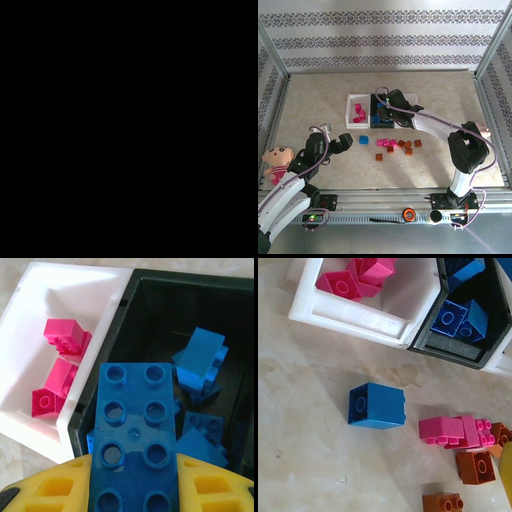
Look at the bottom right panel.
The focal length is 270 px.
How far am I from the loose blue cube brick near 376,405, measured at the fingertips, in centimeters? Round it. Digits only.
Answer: 12
